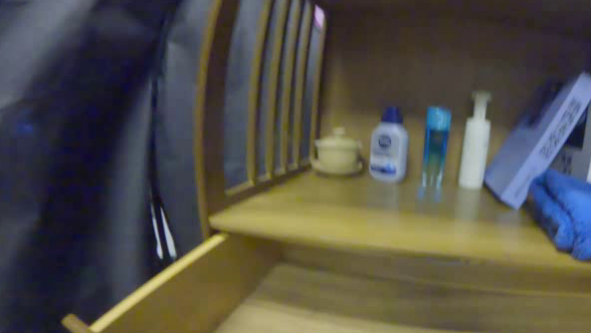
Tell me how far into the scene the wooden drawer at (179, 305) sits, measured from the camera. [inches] It's about 11.5 inches away.
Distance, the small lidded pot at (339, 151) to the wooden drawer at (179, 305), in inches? I get 16.7 inches.
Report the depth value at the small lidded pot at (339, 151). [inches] 24.1 inches from the camera.
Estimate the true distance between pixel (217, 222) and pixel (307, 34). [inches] I get 17.3 inches.
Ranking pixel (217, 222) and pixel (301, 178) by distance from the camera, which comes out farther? Pixel (301, 178), it's more distant.
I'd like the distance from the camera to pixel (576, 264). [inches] Its depth is about 8.5 inches.
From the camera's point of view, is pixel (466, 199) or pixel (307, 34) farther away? Pixel (307, 34) sits farther back.
